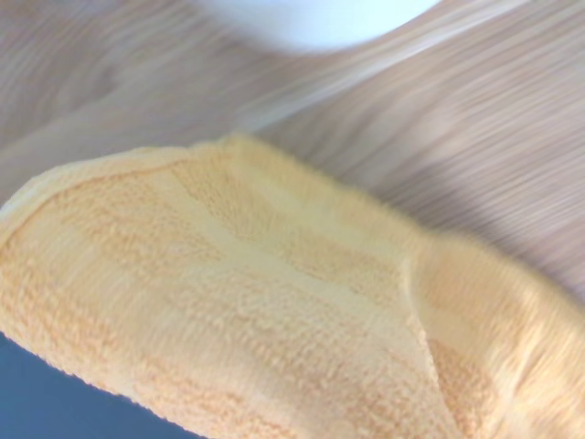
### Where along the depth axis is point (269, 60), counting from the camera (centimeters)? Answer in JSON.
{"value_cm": 27.5}

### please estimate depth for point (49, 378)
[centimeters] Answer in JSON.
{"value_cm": 29.5}

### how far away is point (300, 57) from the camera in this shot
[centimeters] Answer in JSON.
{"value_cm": 27.3}

